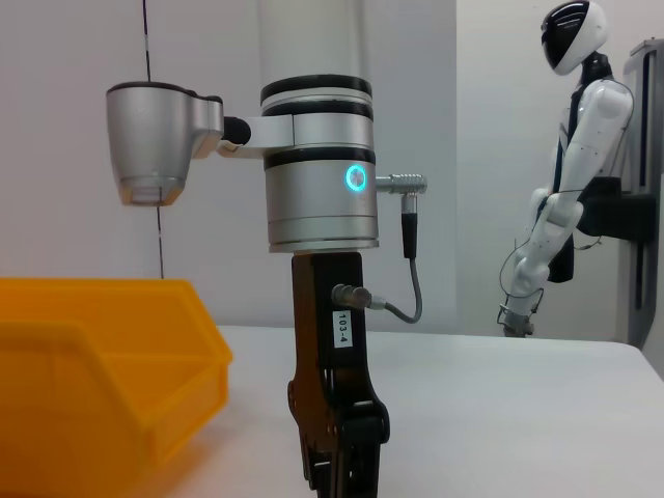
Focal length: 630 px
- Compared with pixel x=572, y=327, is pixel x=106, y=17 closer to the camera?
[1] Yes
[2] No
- [1] Yes
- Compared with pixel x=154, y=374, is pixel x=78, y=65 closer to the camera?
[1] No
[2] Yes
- [1] No
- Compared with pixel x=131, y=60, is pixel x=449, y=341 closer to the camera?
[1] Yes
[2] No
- [1] Yes
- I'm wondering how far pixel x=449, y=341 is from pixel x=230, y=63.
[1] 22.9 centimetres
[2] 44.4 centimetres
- [2] 44.4 centimetres
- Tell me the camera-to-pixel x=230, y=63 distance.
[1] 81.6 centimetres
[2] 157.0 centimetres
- [1] 81.6 centimetres
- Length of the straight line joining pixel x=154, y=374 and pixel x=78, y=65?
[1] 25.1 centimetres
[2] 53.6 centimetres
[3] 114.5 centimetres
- [2] 53.6 centimetres
